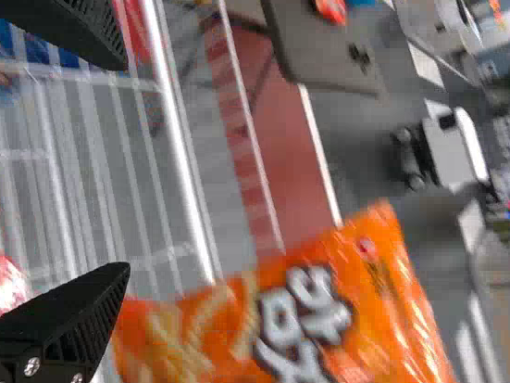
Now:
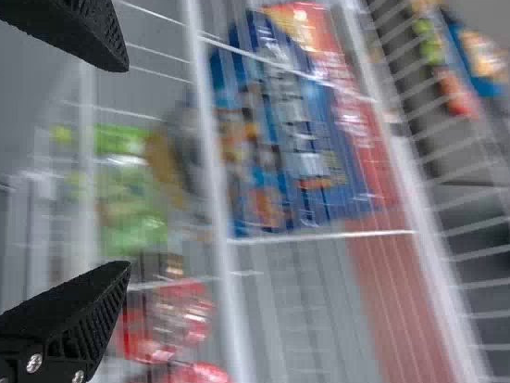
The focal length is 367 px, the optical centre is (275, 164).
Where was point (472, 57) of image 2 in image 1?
out of view
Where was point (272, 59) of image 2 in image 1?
out of view
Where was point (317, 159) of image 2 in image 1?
hidden
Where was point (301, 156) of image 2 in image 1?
out of view
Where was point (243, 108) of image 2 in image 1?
out of view
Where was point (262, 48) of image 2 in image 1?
out of view
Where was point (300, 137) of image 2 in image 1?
out of view
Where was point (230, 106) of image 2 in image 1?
out of view
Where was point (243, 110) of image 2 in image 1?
out of view
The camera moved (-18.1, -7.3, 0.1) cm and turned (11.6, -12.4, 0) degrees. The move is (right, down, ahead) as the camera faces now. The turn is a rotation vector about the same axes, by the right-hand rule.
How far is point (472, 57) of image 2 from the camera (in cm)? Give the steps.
Same point in image 1: out of view, so can't triangulate
Estimated depth ≈ 127.6 cm
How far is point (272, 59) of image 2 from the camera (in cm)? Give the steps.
Same point in image 1: out of view, so can't triangulate
Estimated depth ≈ 42.2 cm
